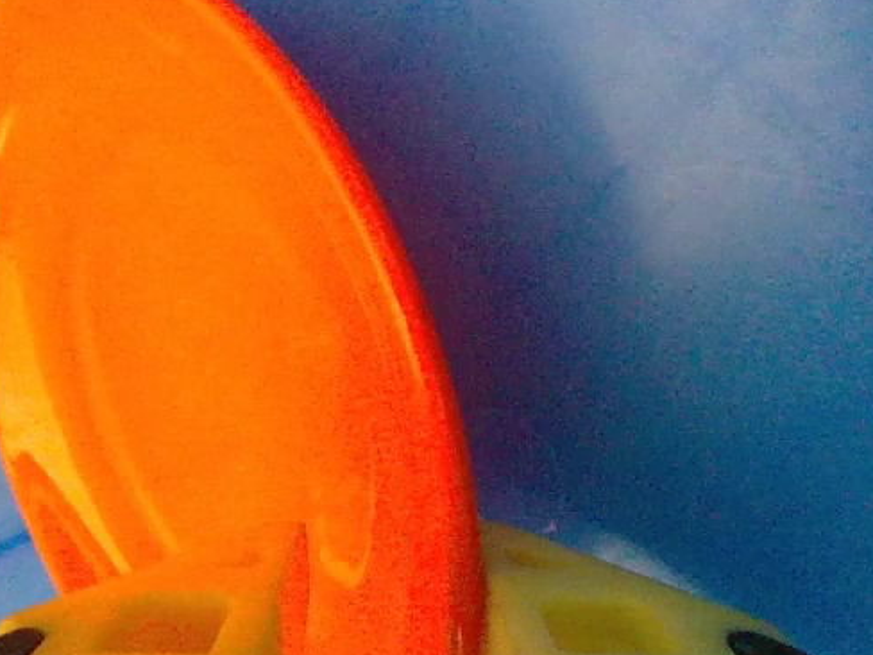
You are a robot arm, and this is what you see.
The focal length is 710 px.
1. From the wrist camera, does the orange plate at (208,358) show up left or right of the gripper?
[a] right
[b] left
[b] left
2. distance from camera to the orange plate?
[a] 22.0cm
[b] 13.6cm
[b] 13.6cm
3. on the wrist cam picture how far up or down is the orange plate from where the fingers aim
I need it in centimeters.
0.2cm up.
